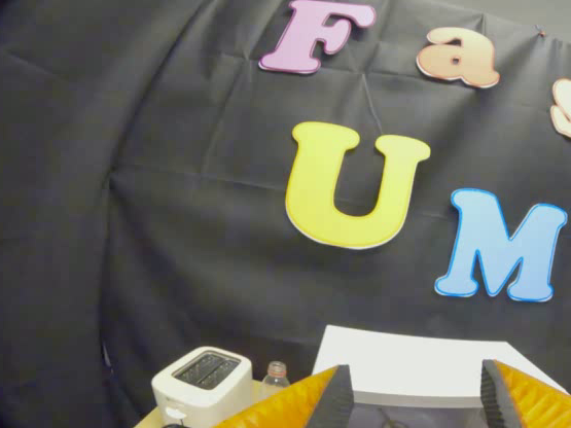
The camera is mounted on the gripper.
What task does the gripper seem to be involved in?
The gripper seems to be approaching or working near a white, boxy object.
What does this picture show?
Colourful letters hang on a black cloth above a small white appliance, a clear bottle and a white boxy object, with two orange-and-grey gripper fingers at the bottom edge.
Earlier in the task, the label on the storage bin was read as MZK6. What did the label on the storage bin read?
The storage bin's label read MZK6.
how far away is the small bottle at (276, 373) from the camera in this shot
About 21.5 inches.
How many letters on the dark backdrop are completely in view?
Four letters
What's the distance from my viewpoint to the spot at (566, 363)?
About 23.1 inches.
